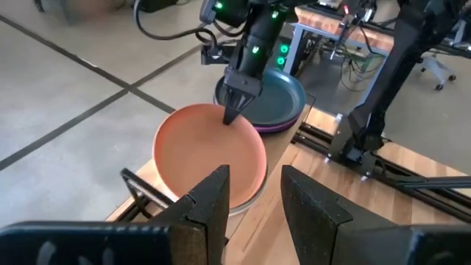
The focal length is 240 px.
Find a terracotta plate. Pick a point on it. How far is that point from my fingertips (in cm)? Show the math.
Where the fingertips would meet: pixel (259, 176), depth ≈ 11.0 cm
Terracotta plate: pixel (210, 150), depth ≈ 43.3 cm
Forward = object depth - fingertip depth = 43.3 - 11.0 = 32.3 cm
Right of the fingertips ≈ -5.9 cm
Down from the fingertips ≈ 1.0 cm
Total distance = sqrt(forward^2 + right^2 + down^2) = sqrt(32.3^2 + (-5.9)^2 + 1.0^2) = 32.8 cm
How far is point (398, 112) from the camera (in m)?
2.442
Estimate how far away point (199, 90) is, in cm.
222.0
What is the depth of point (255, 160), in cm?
43.2
